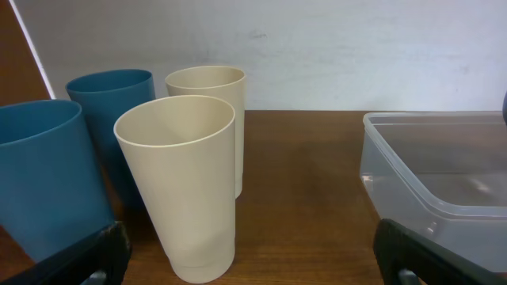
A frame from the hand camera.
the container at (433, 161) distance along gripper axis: 0.265 m
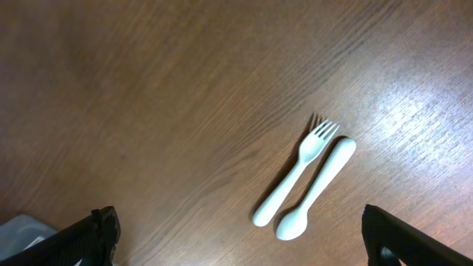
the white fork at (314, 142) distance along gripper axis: 0.169 m
